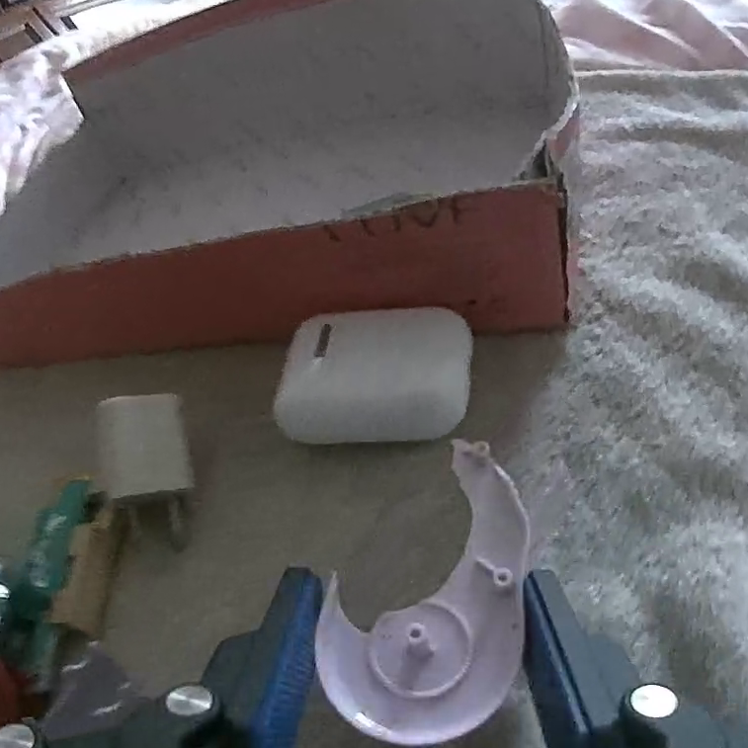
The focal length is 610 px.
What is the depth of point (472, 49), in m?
0.25
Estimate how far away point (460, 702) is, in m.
0.10
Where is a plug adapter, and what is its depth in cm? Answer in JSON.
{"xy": [145, 453], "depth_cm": 15.9}
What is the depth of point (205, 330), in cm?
20.4
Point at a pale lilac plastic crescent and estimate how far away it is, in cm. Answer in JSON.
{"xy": [440, 645], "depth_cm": 11.3}
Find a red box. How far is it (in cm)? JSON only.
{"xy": [282, 290], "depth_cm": 18.2}
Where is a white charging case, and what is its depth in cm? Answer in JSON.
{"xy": [375, 388], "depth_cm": 16.0}
